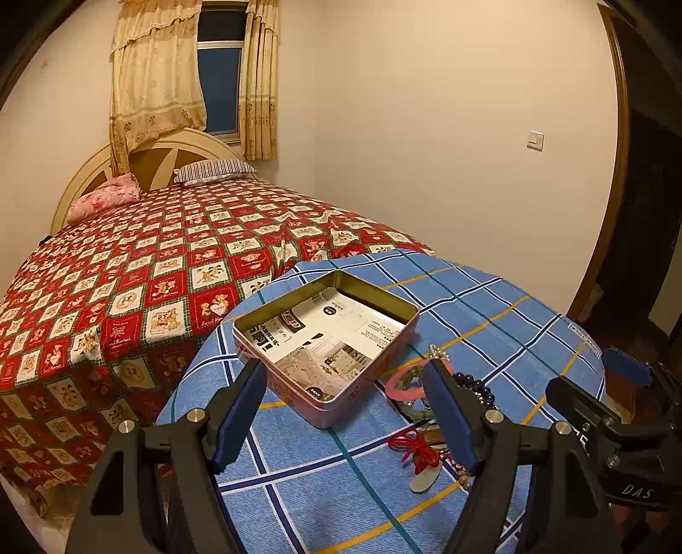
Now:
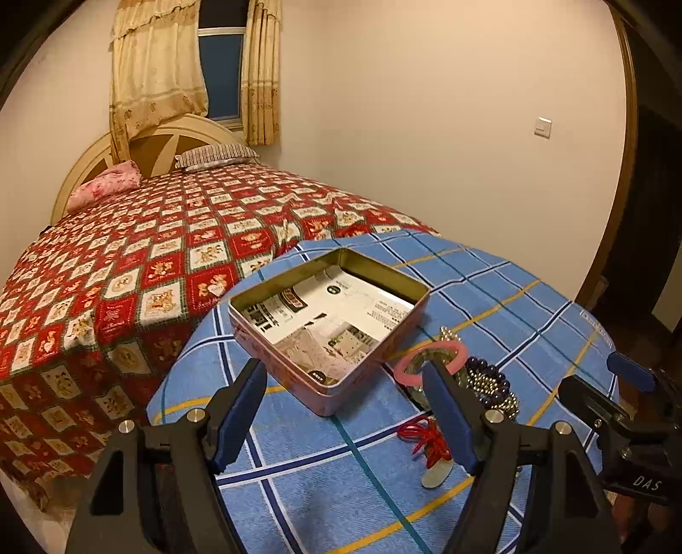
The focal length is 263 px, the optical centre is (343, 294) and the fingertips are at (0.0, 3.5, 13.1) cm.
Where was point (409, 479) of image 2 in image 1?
[399, 484]
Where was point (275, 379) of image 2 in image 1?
[276, 395]
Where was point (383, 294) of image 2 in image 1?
[376, 314]
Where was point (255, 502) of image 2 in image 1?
[260, 504]
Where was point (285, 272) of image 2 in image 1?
[285, 295]
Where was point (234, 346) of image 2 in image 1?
[238, 364]
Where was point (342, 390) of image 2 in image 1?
[337, 405]
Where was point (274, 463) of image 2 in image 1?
[277, 470]
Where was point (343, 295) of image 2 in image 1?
[338, 315]
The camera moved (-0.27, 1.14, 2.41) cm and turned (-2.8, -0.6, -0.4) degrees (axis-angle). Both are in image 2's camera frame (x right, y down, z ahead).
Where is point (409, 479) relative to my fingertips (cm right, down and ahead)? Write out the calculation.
Same point in image 1: (399, 484)
Lens distortion: too large to triangulate
Depth ≈ 16.4 cm
Right of the camera ≈ 5.2 cm
Down from the camera ≈ 14.6 cm
From the fingertips = (right, down, depth) - fingertips = (5.2, 14.6, 16.4) - (0.0, 3.5, 13.1) = (5.2, 11.1, 3.3) cm
Is that point where the fingertips would close? no
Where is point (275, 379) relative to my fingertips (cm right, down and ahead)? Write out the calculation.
Same point in image 1: (276, 395)
Lens distortion: small
Without the rotation = (276, 395) rotated by (2.8, 0.6, 0.4) degrees = (279, 380)
Disparity in x = 279 - 275 = 4 px, too small to triangulate
Depth ≈ 23.7 cm
Right of the camera ≈ -6.5 cm
Down from the camera ≈ 8.2 cm
From the fingertips = (right, down, depth) - fingertips = (-6.5, 8.2, 23.7) - (0.0, 3.5, 13.1) = (-6.5, 4.7, 10.6) cm
Is that point where the fingertips would close? no
